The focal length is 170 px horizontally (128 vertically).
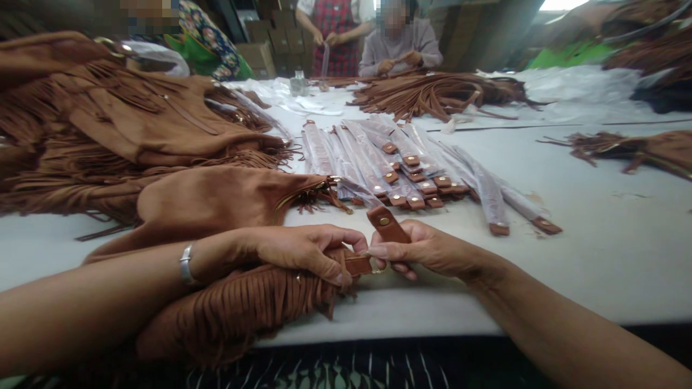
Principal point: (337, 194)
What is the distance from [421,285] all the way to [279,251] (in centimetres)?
19.2

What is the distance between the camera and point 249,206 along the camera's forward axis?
0.881 ft

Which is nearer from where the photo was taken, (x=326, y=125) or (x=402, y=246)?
(x=402, y=246)

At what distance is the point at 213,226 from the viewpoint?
229 millimetres

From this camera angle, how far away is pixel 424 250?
0.530 ft

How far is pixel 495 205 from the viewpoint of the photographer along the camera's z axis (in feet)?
0.942

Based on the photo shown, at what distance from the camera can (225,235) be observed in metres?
0.169

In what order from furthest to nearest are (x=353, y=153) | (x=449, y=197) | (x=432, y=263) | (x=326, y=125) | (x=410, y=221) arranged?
(x=326, y=125), (x=353, y=153), (x=449, y=197), (x=410, y=221), (x=432, y=263)

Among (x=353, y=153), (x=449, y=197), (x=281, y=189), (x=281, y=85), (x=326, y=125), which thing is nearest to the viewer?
(x=281, y=189)

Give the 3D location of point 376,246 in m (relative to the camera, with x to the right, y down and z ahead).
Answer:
(0.040, 0.071, 0.175)

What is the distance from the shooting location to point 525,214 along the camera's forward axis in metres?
0.297

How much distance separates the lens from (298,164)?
1.419ft

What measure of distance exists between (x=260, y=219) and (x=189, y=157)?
0.665ft

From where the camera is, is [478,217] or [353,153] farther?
[353,153]

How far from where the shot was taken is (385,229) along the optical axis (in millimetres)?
178

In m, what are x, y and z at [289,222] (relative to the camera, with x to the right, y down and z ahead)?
(-0.084, 0.063, 0.298)

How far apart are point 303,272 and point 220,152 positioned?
334mm

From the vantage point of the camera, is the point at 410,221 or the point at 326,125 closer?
the point at 410,221

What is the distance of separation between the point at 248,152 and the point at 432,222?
1.296 feet

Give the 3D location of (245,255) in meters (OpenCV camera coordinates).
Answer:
(-0.092, 0.080, 0.170)

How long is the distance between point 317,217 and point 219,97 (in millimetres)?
573

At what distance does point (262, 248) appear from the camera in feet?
0.538

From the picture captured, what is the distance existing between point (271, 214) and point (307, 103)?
78.6 centimetres
